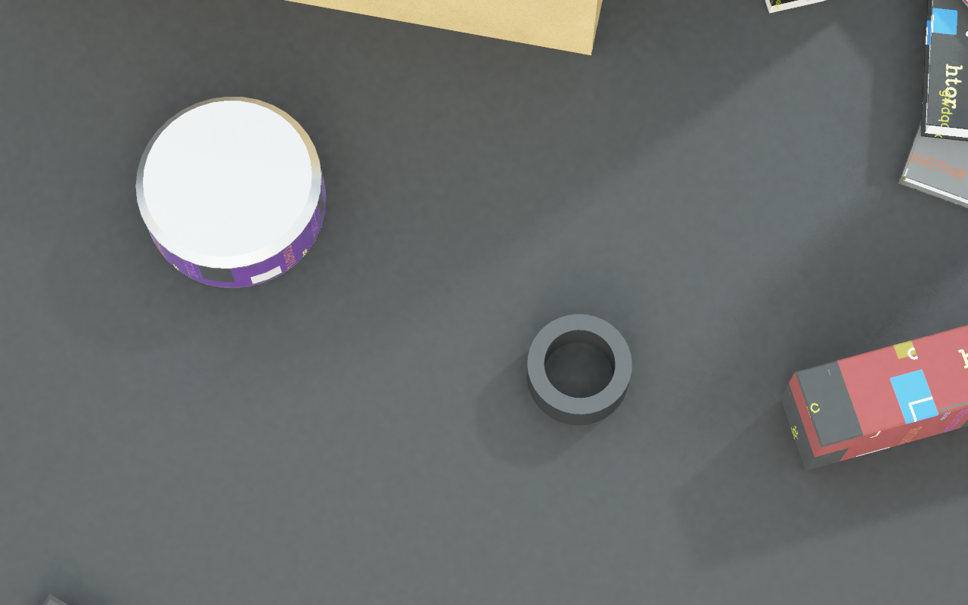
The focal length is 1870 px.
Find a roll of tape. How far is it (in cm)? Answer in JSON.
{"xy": [591, 336], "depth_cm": 85.0}
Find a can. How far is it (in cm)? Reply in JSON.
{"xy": [231, 191], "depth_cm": 85.0}
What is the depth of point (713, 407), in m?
0.852
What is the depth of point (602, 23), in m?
0.915
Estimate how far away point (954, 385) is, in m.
0.810
